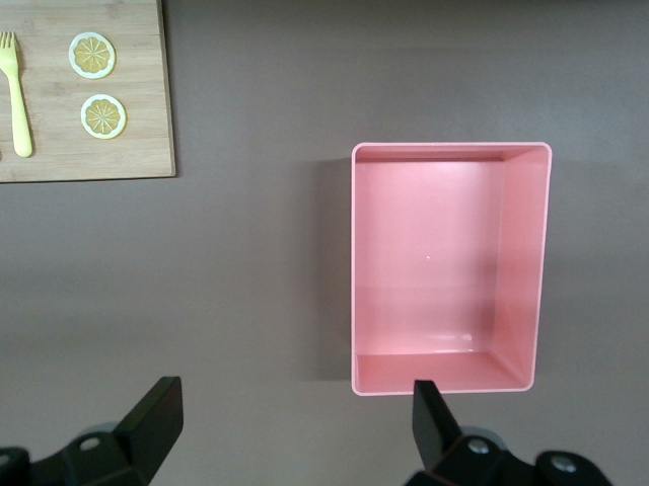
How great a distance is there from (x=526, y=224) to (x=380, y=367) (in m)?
0.28

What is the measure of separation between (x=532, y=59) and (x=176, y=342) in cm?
66.5

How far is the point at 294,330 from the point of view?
60.0 cm

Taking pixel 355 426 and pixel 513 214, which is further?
pixel 355 426

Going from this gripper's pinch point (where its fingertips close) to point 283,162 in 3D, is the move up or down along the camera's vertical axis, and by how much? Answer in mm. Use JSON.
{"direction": "up", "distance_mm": 177}

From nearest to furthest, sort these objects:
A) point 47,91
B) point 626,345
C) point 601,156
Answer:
point 47,91 → point 601,156 → point 626,345

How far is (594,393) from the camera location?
24.73 inches

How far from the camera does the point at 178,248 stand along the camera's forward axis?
57.6 cm

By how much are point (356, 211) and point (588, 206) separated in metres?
0.35

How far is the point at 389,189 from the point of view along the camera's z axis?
0.57 meters

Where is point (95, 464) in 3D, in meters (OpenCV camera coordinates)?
(-0.058, 0.055, 0.097)

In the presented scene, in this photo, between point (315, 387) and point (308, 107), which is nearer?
point (308, 107)

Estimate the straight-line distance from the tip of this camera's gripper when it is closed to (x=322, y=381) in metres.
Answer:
0.48

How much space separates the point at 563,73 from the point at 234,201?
50.3 centimetres

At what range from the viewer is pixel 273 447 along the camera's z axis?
24.76 inches

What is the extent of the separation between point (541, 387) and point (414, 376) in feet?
0.79

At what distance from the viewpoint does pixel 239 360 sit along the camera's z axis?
1.985 ft

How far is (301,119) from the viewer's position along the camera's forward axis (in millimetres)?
554

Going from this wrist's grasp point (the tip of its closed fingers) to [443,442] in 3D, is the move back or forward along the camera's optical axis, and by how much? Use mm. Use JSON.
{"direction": "back", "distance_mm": 51}

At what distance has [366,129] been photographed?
21.95 inches

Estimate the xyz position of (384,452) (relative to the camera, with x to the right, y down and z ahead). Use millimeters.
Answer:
(94, 339, 636)

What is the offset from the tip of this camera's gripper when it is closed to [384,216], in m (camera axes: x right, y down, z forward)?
(0.095, -0.101, 0.412)

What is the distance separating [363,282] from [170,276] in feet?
0.94

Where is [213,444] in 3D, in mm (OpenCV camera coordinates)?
(-182, 322, 625)

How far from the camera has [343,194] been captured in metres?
0.57

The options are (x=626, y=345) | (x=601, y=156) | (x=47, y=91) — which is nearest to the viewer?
(x=47, y=91)
